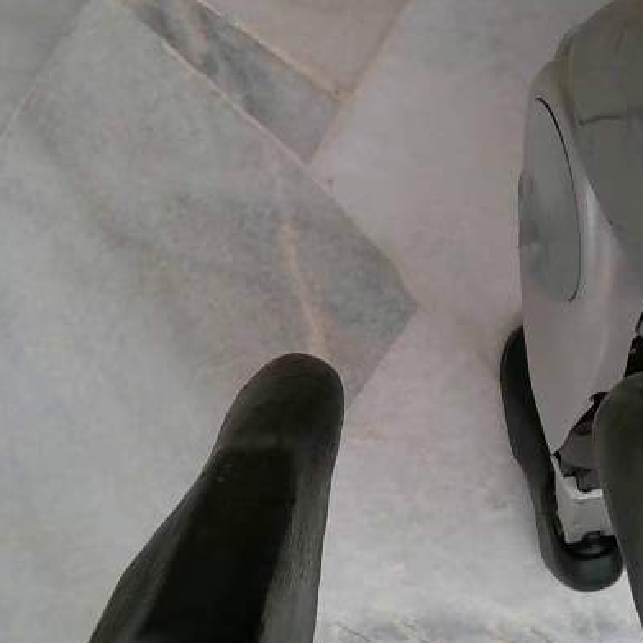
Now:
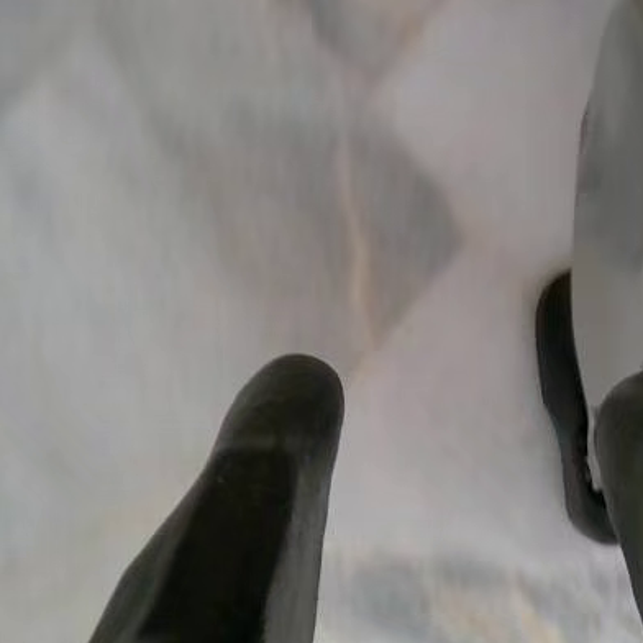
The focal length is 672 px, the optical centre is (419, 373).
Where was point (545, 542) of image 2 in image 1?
[523, 591]
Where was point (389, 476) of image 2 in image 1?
[365, 542]
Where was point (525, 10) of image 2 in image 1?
[457, 63]
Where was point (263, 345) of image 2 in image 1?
hidden
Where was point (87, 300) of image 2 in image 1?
[53, 396]
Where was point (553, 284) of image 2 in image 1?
[509, 340]
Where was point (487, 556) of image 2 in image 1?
[469, 610]
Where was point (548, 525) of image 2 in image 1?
[525, 576]
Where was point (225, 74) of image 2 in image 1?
[161, 158]
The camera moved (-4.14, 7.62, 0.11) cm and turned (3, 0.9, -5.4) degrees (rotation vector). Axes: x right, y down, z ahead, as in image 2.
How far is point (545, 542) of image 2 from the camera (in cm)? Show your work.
Same point in image 1: (523, 591)
Lens distortion: small
Corrected for the turn = (523, 591) rotated by (-3, -0.9, 5.4) degrees = (491, 639)
Disparity in y = 639 - 542 = 97 px
Pixels from centre = 639 - 373 = 266 px
Depth = (focal length × move down - pixels from centre × move ahead) / disparity = (672 × 7.62 - 266 × 0.11) / 97 = (5120.64 - 29.26) / 97 = 5091.38 / 97 = 52.5 cm
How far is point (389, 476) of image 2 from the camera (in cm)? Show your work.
Same point in image 1: (365, 542)
Lens distortion: small
Corrected for the turn = (365, 542) rotated by (-3, -0.9, 5.4) degrees = (336, 574)
Disparity in y = 574 - 476 = 98 px
Pixels from centre = 574 - 373 = 201 px
Depth = (focal length × move down - pixels from centre × move ahead) / disparity = (672 × 7.62 - 201 × 0.11) / 98 = (5120.64 - 22.11) / 98 = 5098.53 / 98 = 52.0 cm
